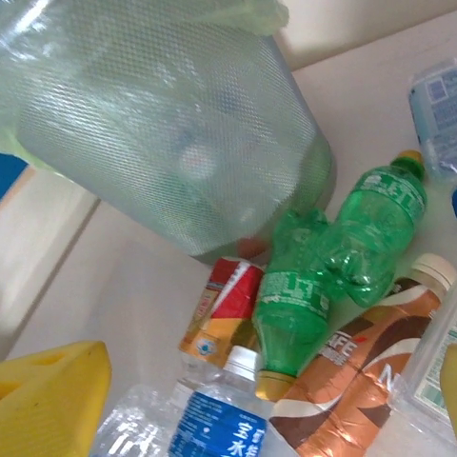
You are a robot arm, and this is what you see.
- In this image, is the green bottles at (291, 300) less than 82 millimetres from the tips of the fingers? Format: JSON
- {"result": false}
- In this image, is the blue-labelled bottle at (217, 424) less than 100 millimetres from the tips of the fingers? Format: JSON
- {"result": false}
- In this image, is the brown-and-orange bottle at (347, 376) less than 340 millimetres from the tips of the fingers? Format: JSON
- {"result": true}
